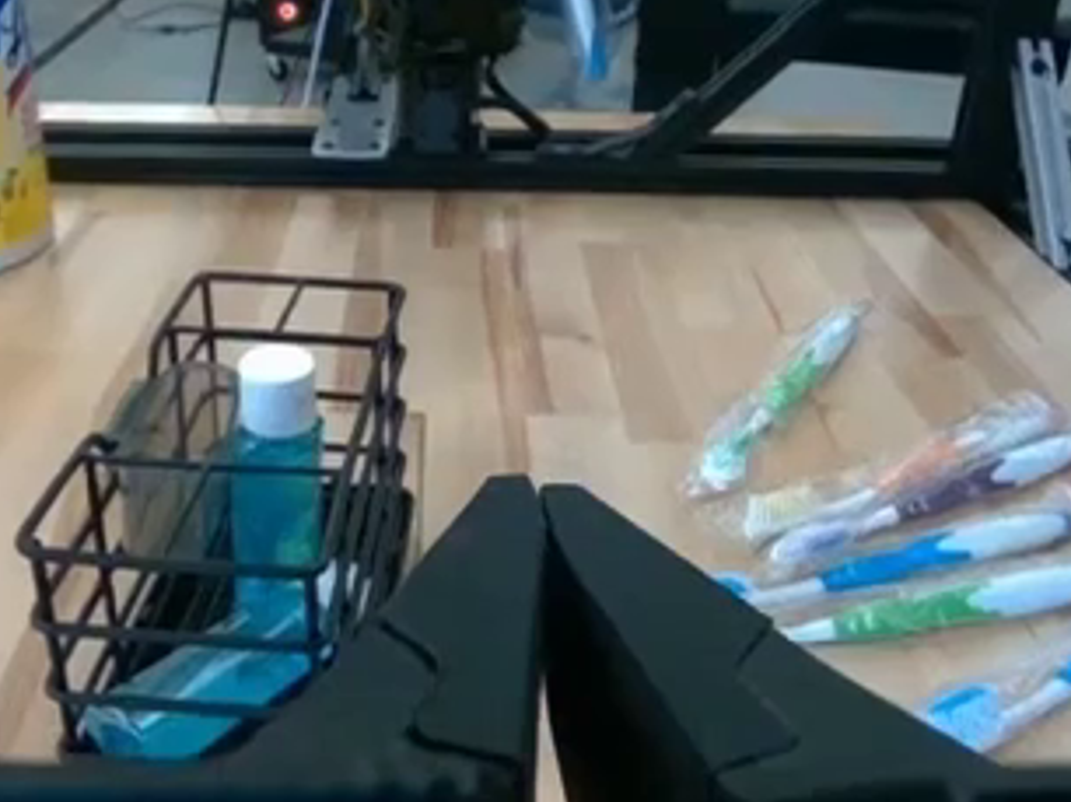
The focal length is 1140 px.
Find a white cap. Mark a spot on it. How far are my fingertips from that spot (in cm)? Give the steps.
Where the fingertips would meet: pixel (538, 528), depth ≈ 11.0 cm
White cap: pixel (274, 401), depth ≈ 34.3 cm
Forward = object depth − fingertip depth = 34.3 − 11.0 = 23.3 cm
Right of the fingertips ≈ -5.8 cm
Down from the fingertips ≈ 0.2 cm
Total distance = √(forward² + right² + down²) = √(23.3² + (-5.8)² + 0.2²) = 24.0 cm
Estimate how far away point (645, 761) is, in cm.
7.1
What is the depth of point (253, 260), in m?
0.658
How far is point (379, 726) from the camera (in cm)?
6.1
